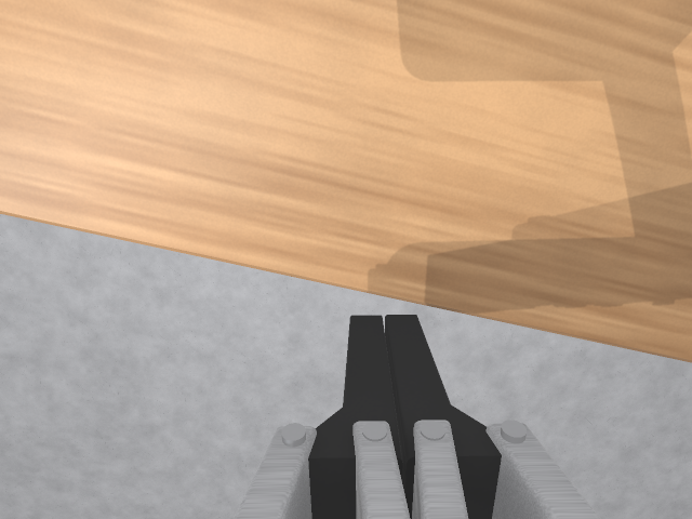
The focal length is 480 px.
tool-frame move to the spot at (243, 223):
left 0.043 m, up 0.027 m, forward 0.030 m
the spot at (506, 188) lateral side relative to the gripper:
right
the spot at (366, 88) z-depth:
0.138 m
